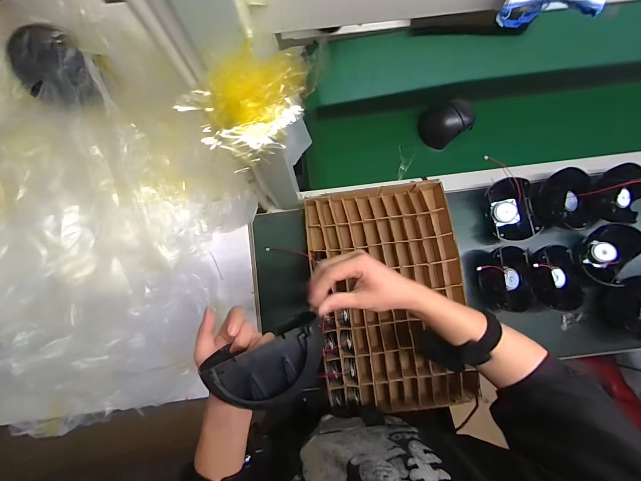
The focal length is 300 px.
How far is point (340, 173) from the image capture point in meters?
0.85

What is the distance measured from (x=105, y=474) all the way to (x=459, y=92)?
155.8cm

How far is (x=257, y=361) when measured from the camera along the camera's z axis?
0.992 ft

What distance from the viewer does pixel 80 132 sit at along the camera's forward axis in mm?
530

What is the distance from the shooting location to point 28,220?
52.2 cm

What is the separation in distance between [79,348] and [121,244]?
0.20m

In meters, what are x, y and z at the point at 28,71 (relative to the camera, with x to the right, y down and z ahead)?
(-0.485, -0.281, 0.499)

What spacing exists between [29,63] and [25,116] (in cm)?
8.5

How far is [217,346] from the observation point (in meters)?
0.36

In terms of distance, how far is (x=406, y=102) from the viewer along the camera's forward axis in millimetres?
716

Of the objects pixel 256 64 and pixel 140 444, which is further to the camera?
pixel 140 444

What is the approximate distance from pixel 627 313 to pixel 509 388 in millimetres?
426

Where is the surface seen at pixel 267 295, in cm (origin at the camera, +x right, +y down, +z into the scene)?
(-11.9, 12.3, 67.1)

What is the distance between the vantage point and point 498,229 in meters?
0.64

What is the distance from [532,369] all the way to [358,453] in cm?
22.8

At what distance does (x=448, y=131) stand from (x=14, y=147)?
33.30 inches

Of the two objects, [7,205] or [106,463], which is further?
[106,463]

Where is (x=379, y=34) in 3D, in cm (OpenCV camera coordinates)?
(14.6, -51.4, 74.8)

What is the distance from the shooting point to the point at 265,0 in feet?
0.77

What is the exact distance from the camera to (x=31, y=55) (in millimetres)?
497

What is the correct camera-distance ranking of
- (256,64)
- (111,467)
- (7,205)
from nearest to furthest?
(256,64) → (7,205) → (111,467)

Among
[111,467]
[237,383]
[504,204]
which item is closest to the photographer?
[237,383]
